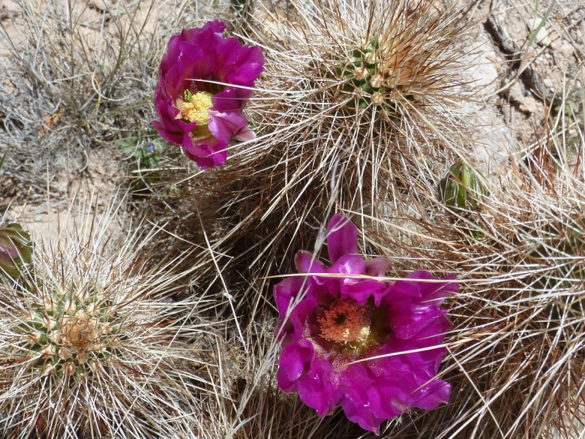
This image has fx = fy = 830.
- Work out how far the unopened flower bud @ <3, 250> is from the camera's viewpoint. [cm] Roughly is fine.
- Approximately 32 cm.
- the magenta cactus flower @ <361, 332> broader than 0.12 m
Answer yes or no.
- No.
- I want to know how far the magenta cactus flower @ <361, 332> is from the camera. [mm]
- Approximately 314 mm.
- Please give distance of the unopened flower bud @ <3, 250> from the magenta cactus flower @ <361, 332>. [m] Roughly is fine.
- Approximately 0.14 m.
